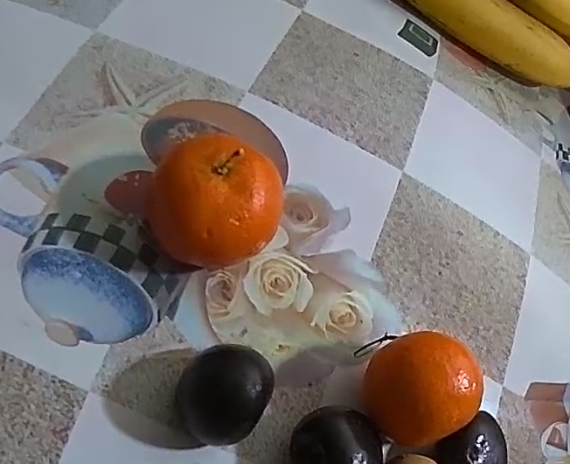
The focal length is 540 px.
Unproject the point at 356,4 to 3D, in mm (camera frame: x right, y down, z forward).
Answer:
(34, -115, 250)

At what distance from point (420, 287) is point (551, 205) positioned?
0.097 m

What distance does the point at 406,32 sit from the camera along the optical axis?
9.94 inches

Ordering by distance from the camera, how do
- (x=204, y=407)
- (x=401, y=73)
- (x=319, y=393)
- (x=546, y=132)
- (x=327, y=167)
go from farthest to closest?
(x=546, y=132) > (x=401, y=73) > (x=327, y=167) > (x=319, y=393) > (x=204, y=407)

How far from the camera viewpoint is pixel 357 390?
165 mm

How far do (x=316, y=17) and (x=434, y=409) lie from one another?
17.9cm

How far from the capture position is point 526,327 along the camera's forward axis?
0.654 ft

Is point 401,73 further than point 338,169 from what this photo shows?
Yes

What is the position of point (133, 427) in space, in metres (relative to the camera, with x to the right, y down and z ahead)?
(-0.043, 0.053, 0.139)

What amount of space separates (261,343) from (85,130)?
3.75 inches

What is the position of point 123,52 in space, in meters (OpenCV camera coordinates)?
(-0.060, -0.072, 0.194)

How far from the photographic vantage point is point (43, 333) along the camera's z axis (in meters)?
0.143

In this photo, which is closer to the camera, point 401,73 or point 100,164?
point 100,164

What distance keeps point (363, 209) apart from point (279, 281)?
4.5 centimetres

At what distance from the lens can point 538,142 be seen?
0.253m

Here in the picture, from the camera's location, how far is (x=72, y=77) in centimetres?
18.3

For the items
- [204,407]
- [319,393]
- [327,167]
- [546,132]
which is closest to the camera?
[204,407]

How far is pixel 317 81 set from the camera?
0.216 meters

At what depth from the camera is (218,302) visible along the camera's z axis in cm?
16.4

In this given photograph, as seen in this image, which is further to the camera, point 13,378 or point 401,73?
point 401,73

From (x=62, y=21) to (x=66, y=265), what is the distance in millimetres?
107

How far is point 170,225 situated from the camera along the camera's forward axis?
145mm

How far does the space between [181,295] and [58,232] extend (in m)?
0.044
